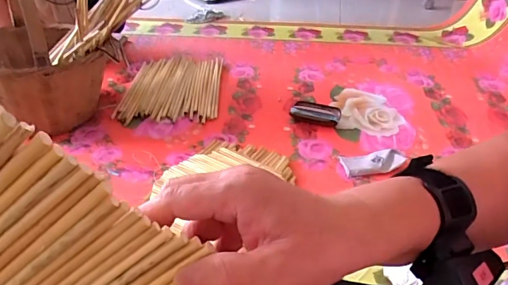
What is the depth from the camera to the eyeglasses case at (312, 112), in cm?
140.2
